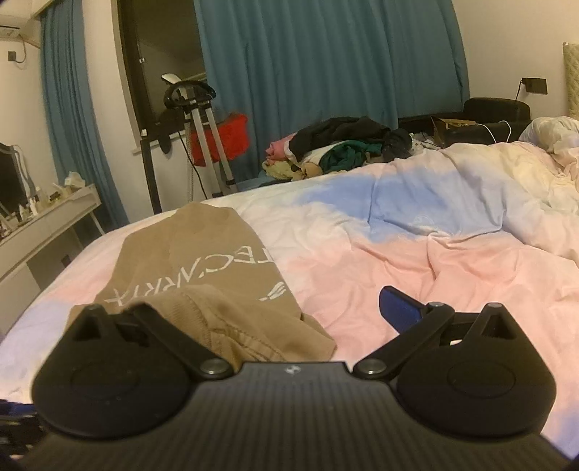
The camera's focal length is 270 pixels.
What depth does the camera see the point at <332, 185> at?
21.4 in
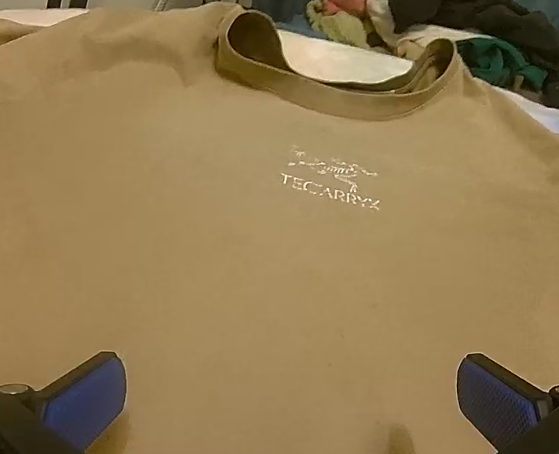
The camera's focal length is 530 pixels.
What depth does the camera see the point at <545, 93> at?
45.9 in
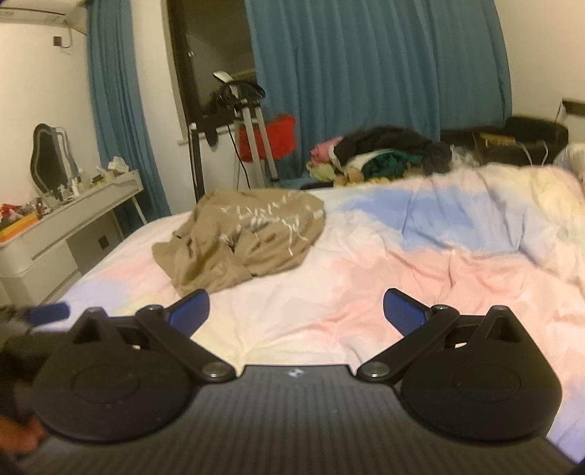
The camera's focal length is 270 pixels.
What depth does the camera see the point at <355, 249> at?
17.0 in
